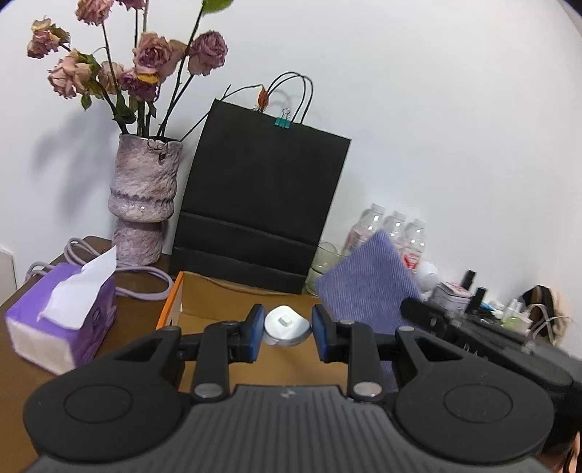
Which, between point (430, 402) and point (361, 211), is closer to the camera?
point (430, 402)

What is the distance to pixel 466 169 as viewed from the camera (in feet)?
2.04

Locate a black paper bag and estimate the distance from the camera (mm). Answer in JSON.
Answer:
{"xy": [262, 215], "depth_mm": 475}

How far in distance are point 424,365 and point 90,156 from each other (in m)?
0.69

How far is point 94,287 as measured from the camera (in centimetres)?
22.3

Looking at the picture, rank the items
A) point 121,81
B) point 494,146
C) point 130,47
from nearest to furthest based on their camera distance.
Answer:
1. point 121,81
2. point 130,47
3. point 494,146

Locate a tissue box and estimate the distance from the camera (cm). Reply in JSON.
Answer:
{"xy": [62, 317], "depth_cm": 18.7}

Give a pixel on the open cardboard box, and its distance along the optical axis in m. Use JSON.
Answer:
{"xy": [204, 309], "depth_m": 0.394}

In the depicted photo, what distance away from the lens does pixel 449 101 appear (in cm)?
55.2

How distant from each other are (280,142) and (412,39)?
1.525 ft

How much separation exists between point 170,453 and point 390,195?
65.9cm

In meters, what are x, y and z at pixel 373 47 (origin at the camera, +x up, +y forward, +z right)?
(0.452, 0.488, 0.193)

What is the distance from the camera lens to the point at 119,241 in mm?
451

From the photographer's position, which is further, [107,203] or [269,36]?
[107,203]

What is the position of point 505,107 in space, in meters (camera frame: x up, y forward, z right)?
(0.429, 0.573, 0.682)

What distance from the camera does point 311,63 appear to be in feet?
1.61

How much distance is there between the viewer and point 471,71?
0.53 m

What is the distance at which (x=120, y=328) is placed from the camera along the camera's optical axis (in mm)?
308

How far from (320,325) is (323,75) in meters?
0.56

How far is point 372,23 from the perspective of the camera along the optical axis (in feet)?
1.52
